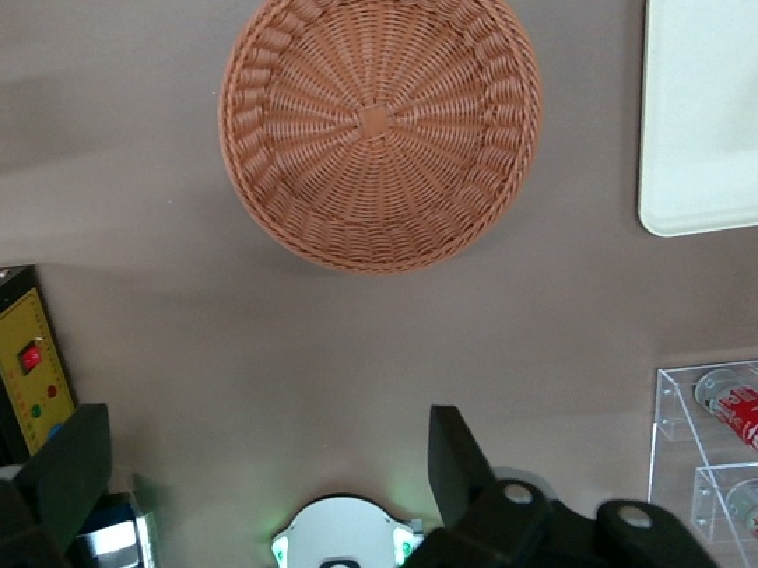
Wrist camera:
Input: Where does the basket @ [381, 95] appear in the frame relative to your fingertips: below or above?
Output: above
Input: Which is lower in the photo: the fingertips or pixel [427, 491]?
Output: pixel [427, 491]
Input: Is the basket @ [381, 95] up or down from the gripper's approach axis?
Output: up
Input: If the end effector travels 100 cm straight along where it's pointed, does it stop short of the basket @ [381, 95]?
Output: nope
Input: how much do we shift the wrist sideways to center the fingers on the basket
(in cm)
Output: right: 7.9 cm
